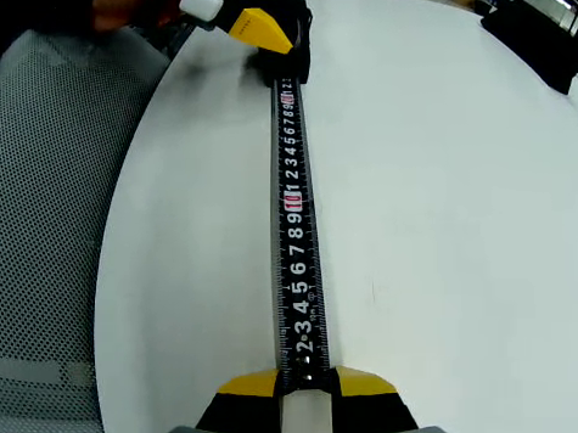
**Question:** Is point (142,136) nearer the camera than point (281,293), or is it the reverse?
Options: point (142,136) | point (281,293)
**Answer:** point (281,293)

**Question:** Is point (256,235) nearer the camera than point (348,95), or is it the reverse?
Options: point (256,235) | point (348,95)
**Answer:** point (256,235)

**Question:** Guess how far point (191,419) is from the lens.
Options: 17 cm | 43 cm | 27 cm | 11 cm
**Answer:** 11 cm

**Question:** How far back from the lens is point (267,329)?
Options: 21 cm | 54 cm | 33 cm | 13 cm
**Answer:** 13 cm

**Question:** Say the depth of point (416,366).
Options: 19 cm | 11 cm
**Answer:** 11 cm

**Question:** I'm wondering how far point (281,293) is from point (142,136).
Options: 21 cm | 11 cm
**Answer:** 21 cm

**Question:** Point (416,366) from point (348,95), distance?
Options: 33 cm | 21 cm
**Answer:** 21 cm

